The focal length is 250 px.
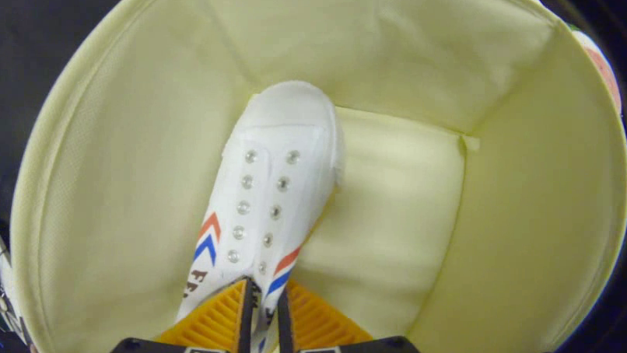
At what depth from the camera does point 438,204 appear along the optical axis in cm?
18.9

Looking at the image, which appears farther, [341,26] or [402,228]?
[402,228]

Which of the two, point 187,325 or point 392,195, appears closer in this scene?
point 187,325

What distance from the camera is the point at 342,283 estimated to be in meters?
0.178

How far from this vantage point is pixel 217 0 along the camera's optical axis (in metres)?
0.091

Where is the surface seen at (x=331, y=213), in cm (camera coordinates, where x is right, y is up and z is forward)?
(1.4, -3.3, 19.5)

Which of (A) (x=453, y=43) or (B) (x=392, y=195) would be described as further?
(B) (x=392, y=195)

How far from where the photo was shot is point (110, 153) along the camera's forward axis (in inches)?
3.14

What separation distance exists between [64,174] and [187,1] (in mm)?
114

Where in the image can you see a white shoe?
[268,183]

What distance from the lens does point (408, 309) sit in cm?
16.6

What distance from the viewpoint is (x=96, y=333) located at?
0.226 feet

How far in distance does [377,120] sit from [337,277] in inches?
5.96

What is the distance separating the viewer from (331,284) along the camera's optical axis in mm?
178

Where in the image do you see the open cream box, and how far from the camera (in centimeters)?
(128,152), 9.0 centimeters

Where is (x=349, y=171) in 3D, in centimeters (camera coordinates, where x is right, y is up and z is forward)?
(3.0, 0.5, 20.2)

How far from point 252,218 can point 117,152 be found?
82mm

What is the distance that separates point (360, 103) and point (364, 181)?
0.071 m

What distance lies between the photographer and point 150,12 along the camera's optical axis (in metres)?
0.069
